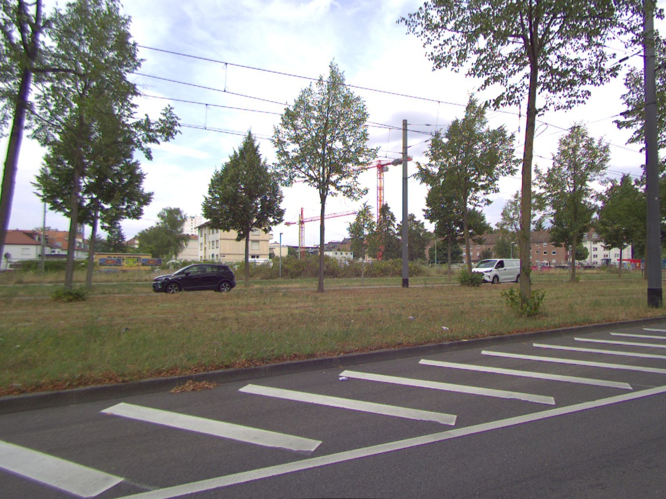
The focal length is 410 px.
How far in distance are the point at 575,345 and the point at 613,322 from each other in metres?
3.00

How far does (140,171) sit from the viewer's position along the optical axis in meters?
27.8

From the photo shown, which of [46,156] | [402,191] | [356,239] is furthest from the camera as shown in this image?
[356,239]

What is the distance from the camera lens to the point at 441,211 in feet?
126

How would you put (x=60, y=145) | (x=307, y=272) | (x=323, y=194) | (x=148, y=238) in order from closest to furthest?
(x=60, y=145)
(x=323, y=194)
(x=307, y=272)
(x=148, y=238)

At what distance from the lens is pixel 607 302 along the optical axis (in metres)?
11.7

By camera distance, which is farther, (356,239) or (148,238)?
(148,238)

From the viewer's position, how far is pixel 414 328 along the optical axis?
7279 mm

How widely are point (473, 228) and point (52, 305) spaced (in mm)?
36085

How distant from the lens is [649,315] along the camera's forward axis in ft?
31.6

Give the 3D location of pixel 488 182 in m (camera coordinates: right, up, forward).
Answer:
(9.81, 4.06, 25.58)

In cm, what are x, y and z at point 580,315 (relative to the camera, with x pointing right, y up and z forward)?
(529, -135, 862)

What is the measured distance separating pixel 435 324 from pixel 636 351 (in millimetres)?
3204

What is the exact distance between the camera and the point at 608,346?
263 inches

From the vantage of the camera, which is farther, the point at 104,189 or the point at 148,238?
the point at 148,238

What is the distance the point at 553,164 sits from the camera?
29.7 metres

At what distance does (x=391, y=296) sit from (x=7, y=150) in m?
11.3

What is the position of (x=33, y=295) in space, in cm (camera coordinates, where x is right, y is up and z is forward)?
(-1050, -157, 1463)

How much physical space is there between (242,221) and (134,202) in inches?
291

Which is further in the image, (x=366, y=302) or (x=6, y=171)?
(x=366, y=302)

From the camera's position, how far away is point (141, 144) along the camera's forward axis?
16276 mm

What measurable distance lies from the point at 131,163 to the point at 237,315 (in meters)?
21.0

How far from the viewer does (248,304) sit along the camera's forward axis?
11.8m
